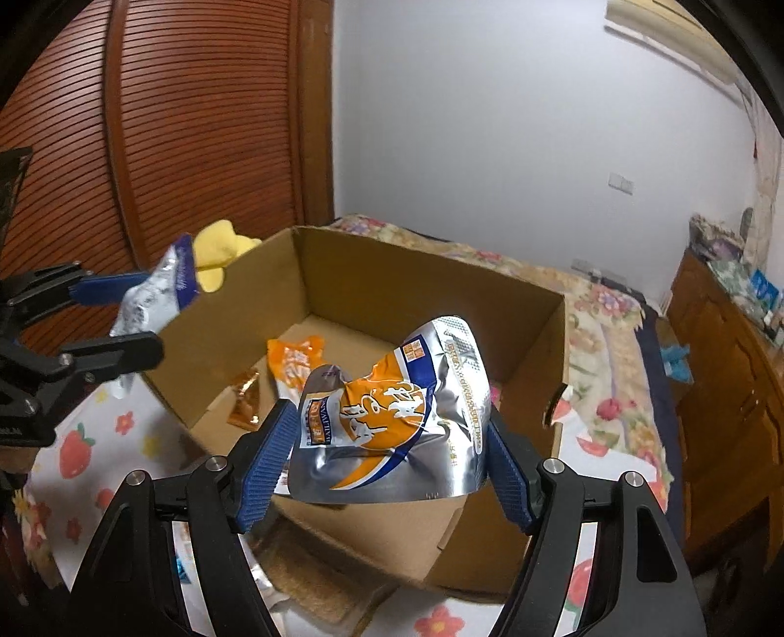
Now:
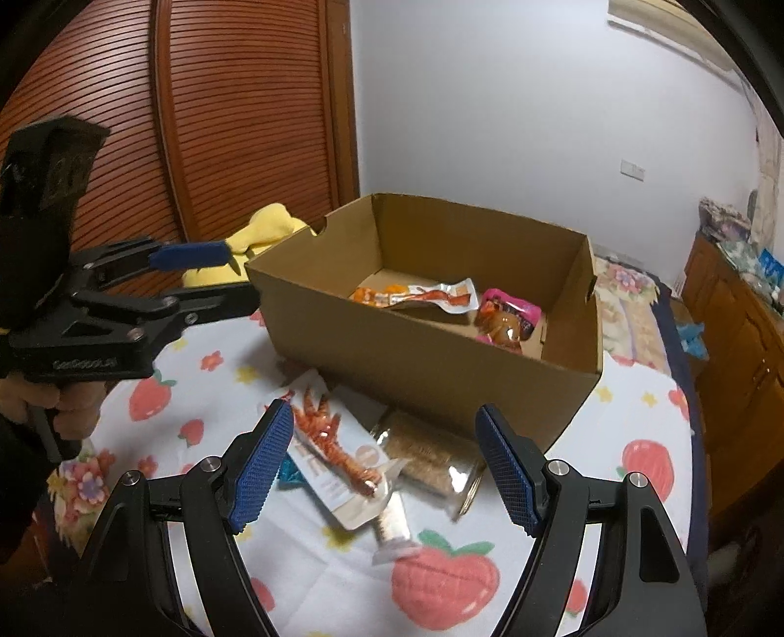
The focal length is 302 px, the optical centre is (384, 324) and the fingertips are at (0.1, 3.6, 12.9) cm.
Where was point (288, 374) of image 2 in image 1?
[188, 453]
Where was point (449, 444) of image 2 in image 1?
[334, 578]
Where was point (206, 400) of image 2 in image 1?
[118, 467]
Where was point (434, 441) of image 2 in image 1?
[319, 571]
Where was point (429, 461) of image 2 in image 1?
[314, 589]
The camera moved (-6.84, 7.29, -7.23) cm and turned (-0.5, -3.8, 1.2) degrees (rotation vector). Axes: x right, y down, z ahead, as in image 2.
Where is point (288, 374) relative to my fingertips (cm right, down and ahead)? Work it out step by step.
Same point in image 1: (188, 453)
Lens distortion: too large to triangulate
Depth by eye ~ 31.8 cm
Right of the camera ~ -10.6 cm
Down from the camera ~ 5.5 cm
From the fingertips = (right, down, depth) - fingertips = (-10.6, 5.5, 31.8) - (0.1, 3.6, 12.9) = (-10.7, 1.9, 18.9) cm
Between the fingers? no
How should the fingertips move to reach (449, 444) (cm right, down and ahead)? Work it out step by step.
Same point in image 1: (334, 578)
Lens distortion: too large to triangulate
Depth by eye ~ 22.1 cm
Right of the camera ~ 5.1 cm
Down from the camera ~ 9.4 cm
From the fingertips = (right, down, depth) - fingertips = (5.1, 9.4, 22.1) - (0.1, 3.6, 12.9) = (5.0, 5.8, 9.2) cm
Between the fingers? no
